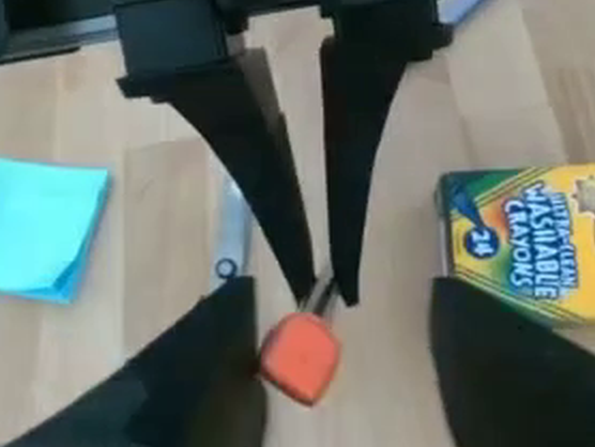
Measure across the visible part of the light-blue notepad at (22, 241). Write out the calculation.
Real span ≈ 7.4 cm
Edge pixels: (8, 291), (44, 166)
Span in the image = √((44 - 8)² + (291 - 166)²) = 130 px
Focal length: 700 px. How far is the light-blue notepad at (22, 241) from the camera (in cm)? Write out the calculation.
Depth = focal length × real span / span in the image = 700 × 7.4 / 130 = 39.8 cm
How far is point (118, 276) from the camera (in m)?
0.366
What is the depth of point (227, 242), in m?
0.359
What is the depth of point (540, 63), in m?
0.372
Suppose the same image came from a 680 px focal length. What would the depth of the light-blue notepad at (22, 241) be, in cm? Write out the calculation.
Depth = focal length × real span / span in the image = 680 × 7.4 / 130 = 38.7 cm
